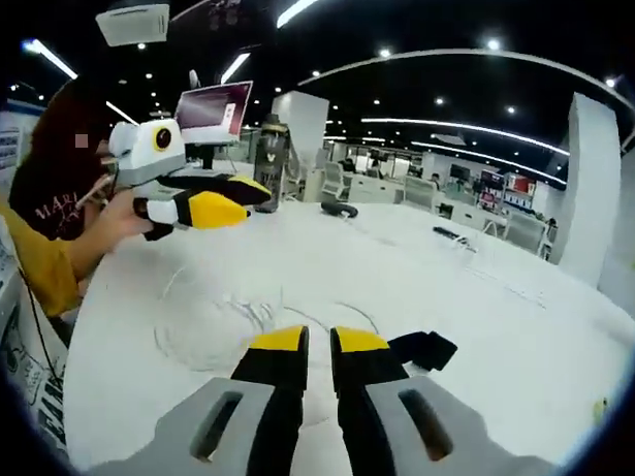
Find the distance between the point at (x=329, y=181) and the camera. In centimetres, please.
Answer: approx. 350.5 centimetres
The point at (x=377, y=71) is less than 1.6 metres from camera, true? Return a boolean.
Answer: false
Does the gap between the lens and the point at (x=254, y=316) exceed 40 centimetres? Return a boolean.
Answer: false
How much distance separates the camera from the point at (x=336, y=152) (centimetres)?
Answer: approx. 504.1 centimetres
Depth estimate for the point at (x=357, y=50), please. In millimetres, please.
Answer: approx. 2377 millimetres
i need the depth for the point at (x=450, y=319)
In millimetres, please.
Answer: approx. 210 millimetres
